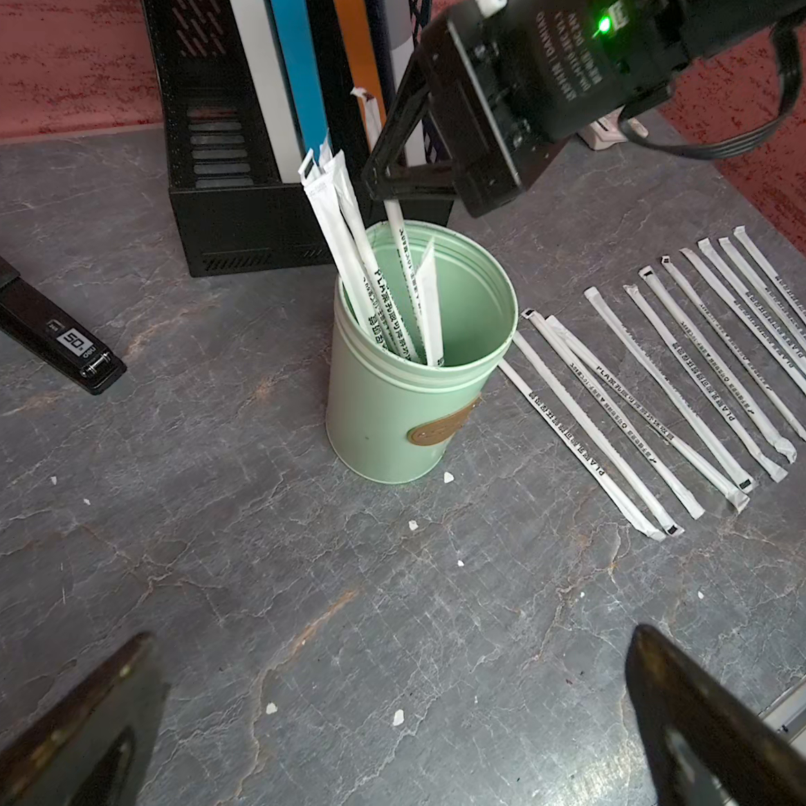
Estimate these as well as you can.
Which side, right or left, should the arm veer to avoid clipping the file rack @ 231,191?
right
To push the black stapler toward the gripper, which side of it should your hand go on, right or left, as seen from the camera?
left
